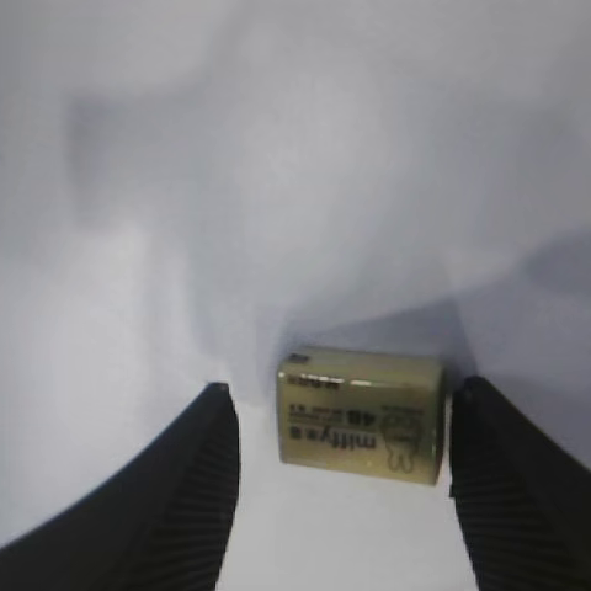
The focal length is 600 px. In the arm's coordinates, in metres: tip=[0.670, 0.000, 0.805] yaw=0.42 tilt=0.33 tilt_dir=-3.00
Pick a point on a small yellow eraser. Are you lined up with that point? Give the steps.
Small yellow eraser: pixel (361, 419)
Where the gripper would land: (342, 398)
Gap right in the image ≈ 0.007 m
Gap up in the image ≈ 0.003 m
Image right, in the arm's axes = (cos(yaw), sin(yaw)) = (cos(0.42), sin(0.42)) = (0.913, 0.408)
Image up, in the arm's axes = (-sin(yaw), cos(yaw)) = (-0.408, 0.913)
Move = gap right × image right + gap up × image up = 0.007 × (0.913, 0.408) + 0.003 × (-0.408, 0.913) = (0.005, 0.006) m
Target = tip + move = (0.670, 0.000) + (0.005, 0.006) = (0.675, 0.006) m
Length of the move = √(0.005² + 0.006²) = 0.008 m
Lined up (within 0.02 m)? 0.008 < 0.02, so yes
